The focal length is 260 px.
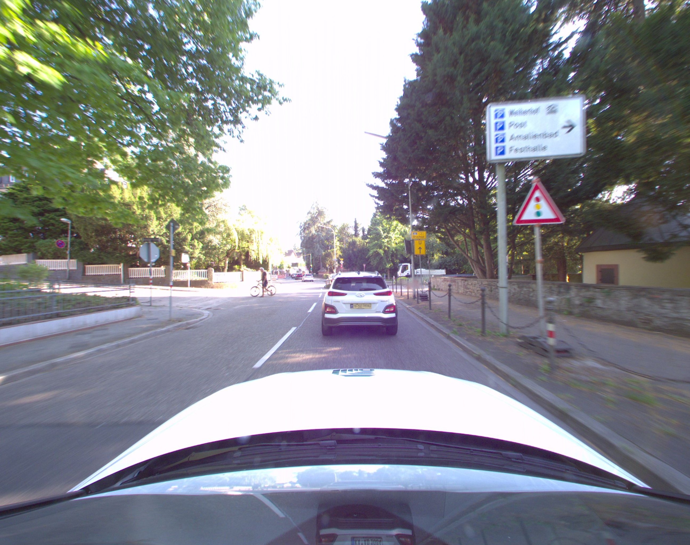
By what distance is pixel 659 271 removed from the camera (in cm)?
934

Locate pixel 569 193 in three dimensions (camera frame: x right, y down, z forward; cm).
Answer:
(804, -279, 946)

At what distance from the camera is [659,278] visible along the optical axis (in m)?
9.35

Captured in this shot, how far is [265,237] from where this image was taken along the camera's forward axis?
23.7 m

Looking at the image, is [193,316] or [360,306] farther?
[193,316]

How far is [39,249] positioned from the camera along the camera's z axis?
20.6m

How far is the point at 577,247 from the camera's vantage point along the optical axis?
38.6 feet

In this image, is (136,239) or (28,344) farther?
(136,239)

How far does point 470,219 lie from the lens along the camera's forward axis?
14.2m

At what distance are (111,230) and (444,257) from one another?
139 ft

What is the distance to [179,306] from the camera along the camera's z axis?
502 inches

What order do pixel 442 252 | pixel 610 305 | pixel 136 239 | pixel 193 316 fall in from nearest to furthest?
pixel 610 305
pixel 193 316
pixel 136 239
pixel 442 252

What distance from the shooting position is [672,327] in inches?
192

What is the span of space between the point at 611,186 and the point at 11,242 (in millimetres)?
36156

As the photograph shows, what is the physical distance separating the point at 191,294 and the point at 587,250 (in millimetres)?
21605

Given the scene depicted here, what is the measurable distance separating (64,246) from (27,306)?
19.1 m

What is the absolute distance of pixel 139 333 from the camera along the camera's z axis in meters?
6.65

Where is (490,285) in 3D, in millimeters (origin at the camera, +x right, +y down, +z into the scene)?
(6345, 673, 11681)

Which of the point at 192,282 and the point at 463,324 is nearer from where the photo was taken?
the point at 463,324

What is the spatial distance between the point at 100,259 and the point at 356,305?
24.8m

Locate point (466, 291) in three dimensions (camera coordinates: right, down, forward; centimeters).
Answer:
(646, 110, 1428)

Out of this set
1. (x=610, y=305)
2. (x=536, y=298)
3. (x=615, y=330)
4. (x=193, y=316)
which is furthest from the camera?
(x=193, y=316)

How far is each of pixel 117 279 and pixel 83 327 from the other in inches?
705
